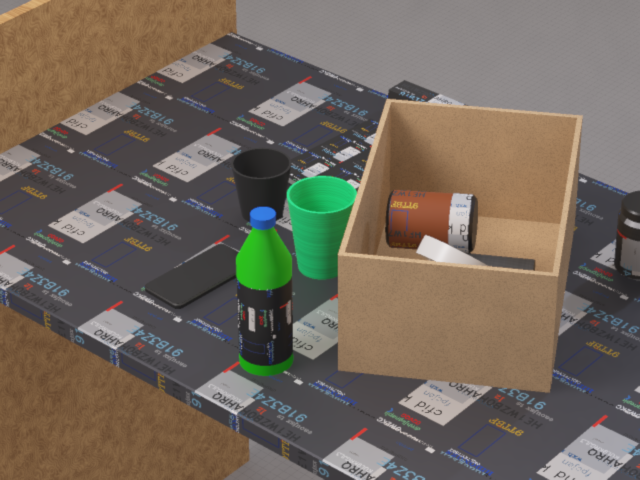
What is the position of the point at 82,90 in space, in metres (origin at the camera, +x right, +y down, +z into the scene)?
(-0.351, -0.221, 3.089)

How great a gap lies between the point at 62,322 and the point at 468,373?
526 millimetres

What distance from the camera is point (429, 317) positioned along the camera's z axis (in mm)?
2499

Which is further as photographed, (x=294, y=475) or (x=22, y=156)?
(x=294, y=475)

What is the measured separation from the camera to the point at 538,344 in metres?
2.492

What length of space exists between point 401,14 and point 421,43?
16.2cm

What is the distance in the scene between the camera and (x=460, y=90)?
194.77 inches

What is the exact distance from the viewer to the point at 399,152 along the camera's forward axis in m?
2.820

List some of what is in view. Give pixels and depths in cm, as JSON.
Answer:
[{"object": "bottle", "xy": [264, 298], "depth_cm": 249.5}]

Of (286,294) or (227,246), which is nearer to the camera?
(286,294)

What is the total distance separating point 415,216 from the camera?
2.622 meters

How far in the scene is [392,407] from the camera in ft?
8.218

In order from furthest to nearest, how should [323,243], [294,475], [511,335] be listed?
[294,475] → [323,243] → [511,335]

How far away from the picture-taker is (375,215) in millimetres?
2730

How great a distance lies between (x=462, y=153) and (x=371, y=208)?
189 millimetres

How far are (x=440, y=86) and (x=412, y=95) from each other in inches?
75.79

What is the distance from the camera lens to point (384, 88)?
195.16 inches

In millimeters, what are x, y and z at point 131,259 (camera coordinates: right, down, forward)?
(-250, 26, 2773)
